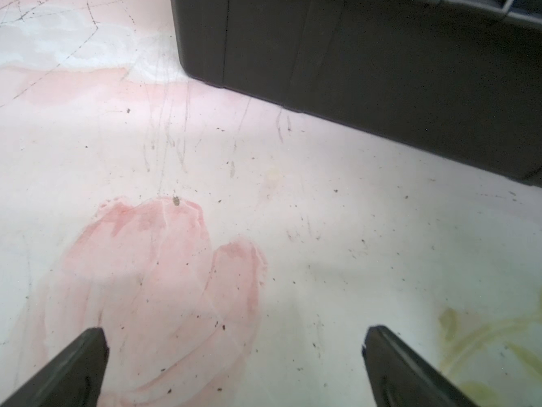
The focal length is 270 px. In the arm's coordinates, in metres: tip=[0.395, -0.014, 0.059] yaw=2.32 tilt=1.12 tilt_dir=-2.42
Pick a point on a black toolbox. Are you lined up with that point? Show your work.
Black toolbox: pixel (464, 54)
Where the gripper would land if lowered straight down: (229, 360)
Error right in the picture ≈ 0.125 m
Error up in the picture ≈ 0.130 m
Picture right, in the arm's axes = (cos(yaw), sin(yaw)) = (cos(2.32), sin(2.32)) = (-0.681, 0.732)
Picture up, in the arm's axes = (-sin(yaw), cos(yaw)) = (-0.732, -0.681)
Move = error right × picture right + error up × picture up = 0.125 × (-0.681, 0.732) + 0.130 × (-0.732, -0.681) = (-0.180, 0.003) m
Target = tip + move = (0.395, -0.014) + (-0.180, 0.003) = (0.215, -0.011) m
Distance to move = √((-0.180)² + 0.003²) = 0.180 m
Lined up (within 0.02 m)? 0.180 ≥ 0.02, so no
